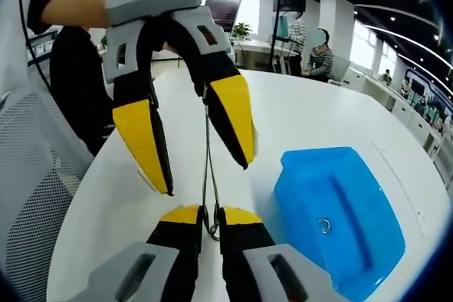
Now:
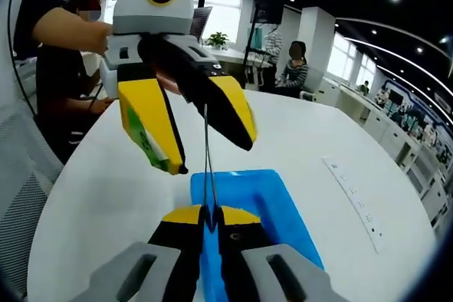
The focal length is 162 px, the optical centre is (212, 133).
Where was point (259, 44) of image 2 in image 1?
[285, 32]
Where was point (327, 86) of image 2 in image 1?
[352, 75]
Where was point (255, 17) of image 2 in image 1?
[278, 5]
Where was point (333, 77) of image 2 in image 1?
[355, 66]
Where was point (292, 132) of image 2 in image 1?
[341, 116]
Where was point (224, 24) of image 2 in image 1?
[247, 15]
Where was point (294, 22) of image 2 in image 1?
[314, 10]
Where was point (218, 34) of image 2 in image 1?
[241, 25]
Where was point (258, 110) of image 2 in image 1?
[304, 94]
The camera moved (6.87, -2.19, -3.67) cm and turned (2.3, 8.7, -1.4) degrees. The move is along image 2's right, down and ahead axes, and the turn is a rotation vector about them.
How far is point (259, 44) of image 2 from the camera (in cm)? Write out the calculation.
In image 1: (285, 32)
Lens distortion: too large to triangulate
Depth by eye ~ 153.0 cm
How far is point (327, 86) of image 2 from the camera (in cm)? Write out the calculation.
In image 1: (352, 75)
Lens distortion: too large to triangulate
Depth by eye ~ 245.7 cm
